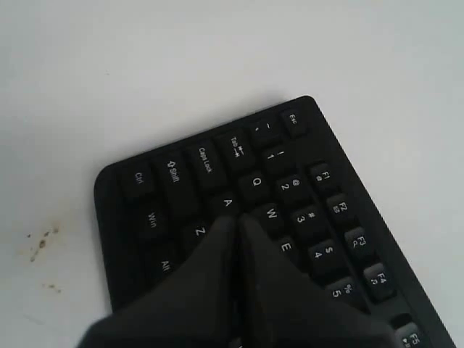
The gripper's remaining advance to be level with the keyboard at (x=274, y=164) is 8.5 centimeters.
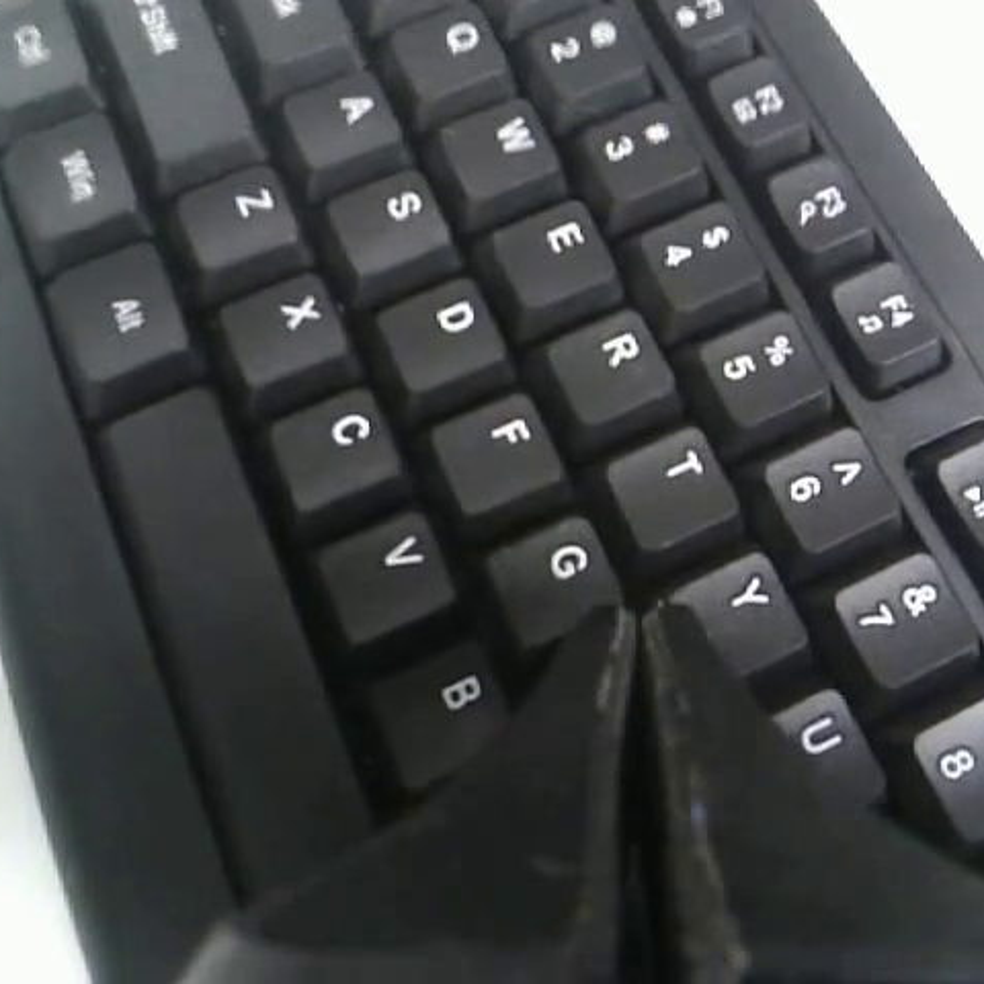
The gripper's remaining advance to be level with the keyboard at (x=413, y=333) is 3.5 centimeters.
